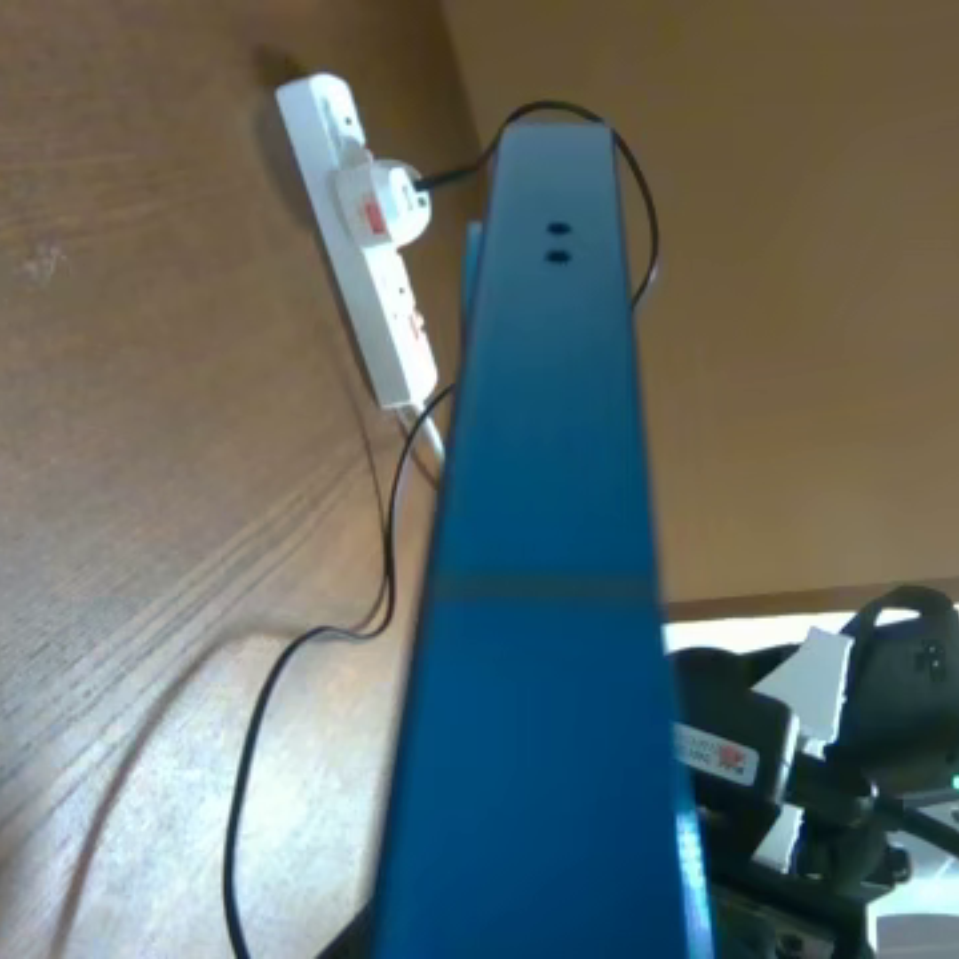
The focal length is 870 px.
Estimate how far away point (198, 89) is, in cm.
43.6
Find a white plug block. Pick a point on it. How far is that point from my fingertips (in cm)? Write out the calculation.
Where the fingertips would meet: pixel (555, 788), depth ≈ 9.5 cm
White plug block: pixel (358, 185), depth ≈ 51.0 cm
Ahead = object depth - fingertip depth = 51.0 - 9.5 = 41.5 cm
Right of the fingertips ≈ -12.1 cm
Down from the fingertips ≈ -20.9 cm
Total distance = sqrt(ahead^2 + right^2 + down^2) = sqrt(41.5^2 + (-12.1)^2 + (-20.9)^2) = 48.0 cm
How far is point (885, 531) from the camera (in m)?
0.937
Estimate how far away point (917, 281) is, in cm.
83.8
